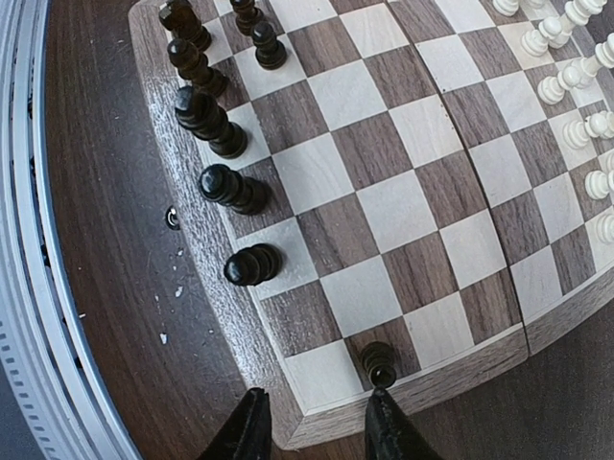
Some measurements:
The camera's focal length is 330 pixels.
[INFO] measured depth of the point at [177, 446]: 0.175 meters
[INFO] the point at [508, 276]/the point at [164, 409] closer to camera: the point at [508, 276]
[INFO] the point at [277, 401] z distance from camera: 0.147 meters
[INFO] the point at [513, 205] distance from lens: 0.140 meters
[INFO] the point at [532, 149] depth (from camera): 0.140 meters
